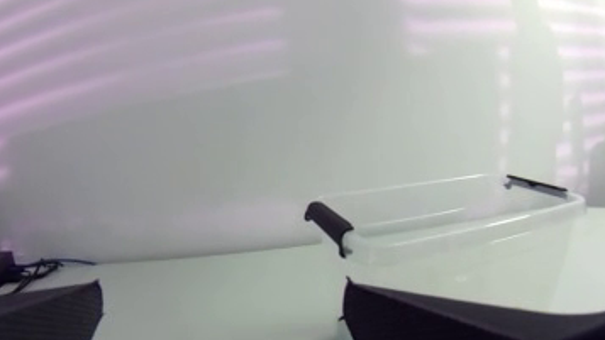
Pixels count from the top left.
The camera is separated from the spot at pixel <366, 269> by 272 mm.
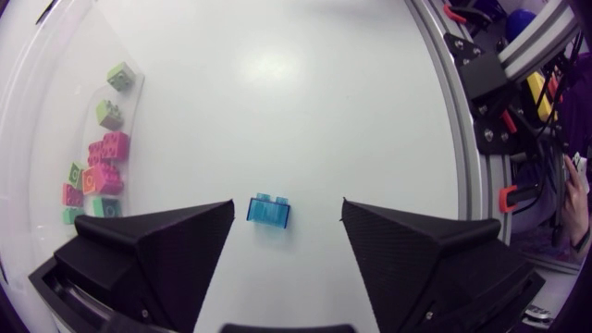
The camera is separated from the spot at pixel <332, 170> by 192 mm.
